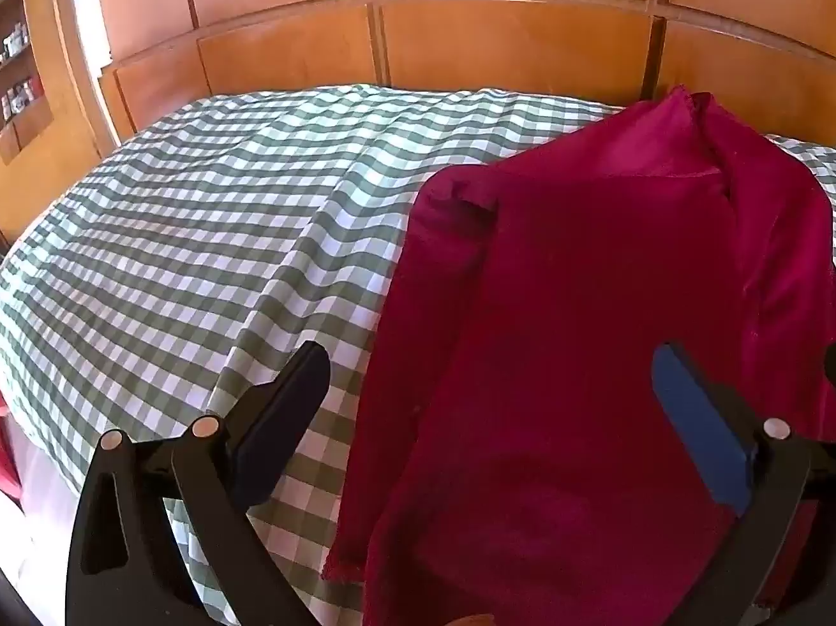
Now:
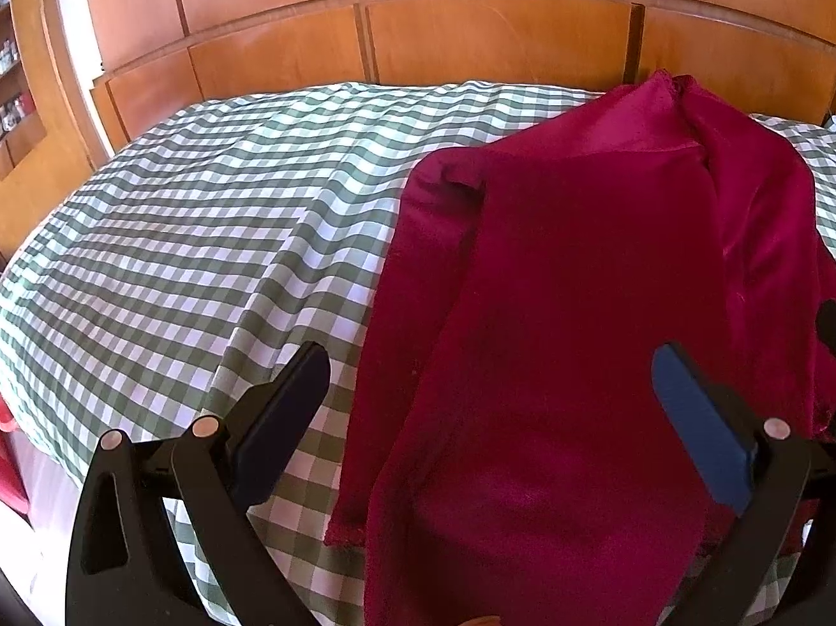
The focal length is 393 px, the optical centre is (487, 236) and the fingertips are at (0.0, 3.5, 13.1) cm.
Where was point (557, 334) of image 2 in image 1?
[569, 374]
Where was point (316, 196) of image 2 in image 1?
[321, 206]
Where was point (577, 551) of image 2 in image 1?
[577, 601]
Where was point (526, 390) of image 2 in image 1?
[536, 432]
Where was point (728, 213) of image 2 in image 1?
[747, 246]
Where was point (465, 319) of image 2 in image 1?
[474, 354]
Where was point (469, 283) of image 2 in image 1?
[479, 314]
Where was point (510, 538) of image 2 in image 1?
[510, 588]
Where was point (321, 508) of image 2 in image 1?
[319, 540]
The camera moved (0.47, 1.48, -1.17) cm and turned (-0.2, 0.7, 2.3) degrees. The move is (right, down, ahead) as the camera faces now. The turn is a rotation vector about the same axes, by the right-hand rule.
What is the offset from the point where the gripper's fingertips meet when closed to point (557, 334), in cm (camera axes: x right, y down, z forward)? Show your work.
In image 1: (569, 374)
Lens distortion: too large to triangulate
Depth by eye ~ 18.3 cm
Right of the camera ~ 3.4 cm
Down from the camera ~ 4.8 cm
From the fingertips = (right, down, depth) - fingertips = (3.4, 4.8, 18.3) - (0.0, 3.5, 13.1) = (3.4, 1.3, 5.2) cm
Between the fingers? no
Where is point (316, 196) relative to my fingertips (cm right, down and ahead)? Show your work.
In image 1: (321, 206)
Lens distortion: too large to triangulate
Depth by eye ~ 30.8 cm
Right of the camera ~ -14.4 cm
Down from the camera ~ -3.4 cm
From the fingertips = (right, down, depth) - fingertips = (-14.4, -3.4, 30.8) - (0.0, 3.5, 13.1) = (-14.4, -6.9, 17.7) cm
Between the fingers? no
